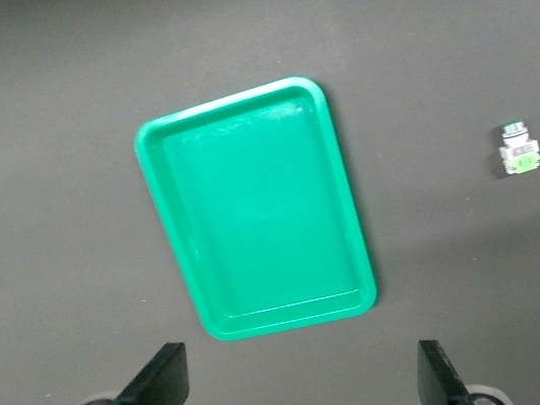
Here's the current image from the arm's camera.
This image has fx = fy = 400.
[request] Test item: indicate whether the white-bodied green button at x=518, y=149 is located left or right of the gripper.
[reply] Right.
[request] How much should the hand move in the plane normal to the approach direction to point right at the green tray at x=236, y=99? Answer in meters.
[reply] Left by 0.108 m, up by 0.181 m.
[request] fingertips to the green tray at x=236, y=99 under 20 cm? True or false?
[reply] False.
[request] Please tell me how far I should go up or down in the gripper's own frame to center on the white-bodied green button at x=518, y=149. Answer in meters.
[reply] Up by 0.117 m.
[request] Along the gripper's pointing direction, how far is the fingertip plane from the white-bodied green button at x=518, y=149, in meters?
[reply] 0.329 m.
